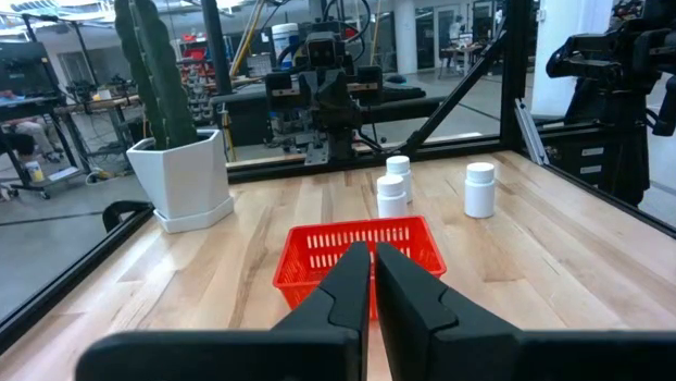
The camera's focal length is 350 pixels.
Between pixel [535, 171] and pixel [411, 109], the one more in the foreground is pixel [535, 171].
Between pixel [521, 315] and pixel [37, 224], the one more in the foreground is pixel [521, 315].
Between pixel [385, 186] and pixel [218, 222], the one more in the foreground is pixel [385, 186].
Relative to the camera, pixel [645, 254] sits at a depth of 386 mm.
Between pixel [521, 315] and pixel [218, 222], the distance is 461 mm.
